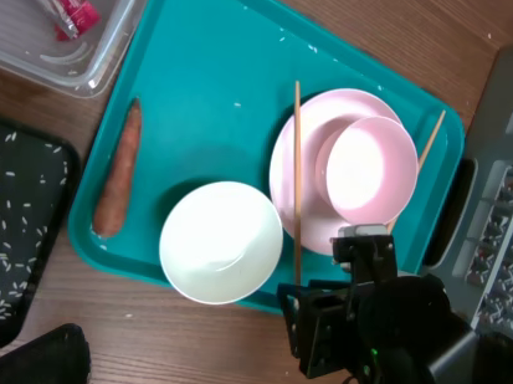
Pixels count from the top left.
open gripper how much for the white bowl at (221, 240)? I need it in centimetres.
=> 11.8 centimetres
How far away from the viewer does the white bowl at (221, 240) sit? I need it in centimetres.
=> 40.7 centimetres
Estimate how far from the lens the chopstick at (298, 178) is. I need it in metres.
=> 0.422 metres
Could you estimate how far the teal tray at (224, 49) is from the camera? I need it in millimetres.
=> 395 millimetres
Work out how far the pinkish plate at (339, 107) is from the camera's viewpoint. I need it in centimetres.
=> 44.4 centimetres
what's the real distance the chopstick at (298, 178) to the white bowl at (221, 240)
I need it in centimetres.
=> 10.2 centimetres
